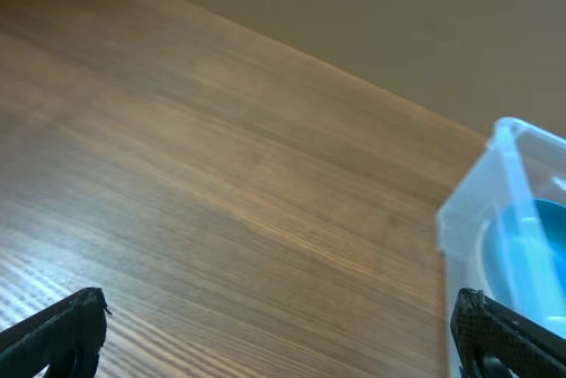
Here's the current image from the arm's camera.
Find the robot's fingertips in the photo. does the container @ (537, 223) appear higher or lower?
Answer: The container @ (537, 223) is higher in the photo.
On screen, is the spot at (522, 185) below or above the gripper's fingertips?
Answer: The spot at (522, 185) appears above the gripper's fingertips in the photo.
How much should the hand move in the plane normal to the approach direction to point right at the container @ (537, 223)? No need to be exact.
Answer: You'd move 19 cm right and 7 cm down.
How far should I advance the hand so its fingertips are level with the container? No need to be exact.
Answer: Roughly 15 cm.
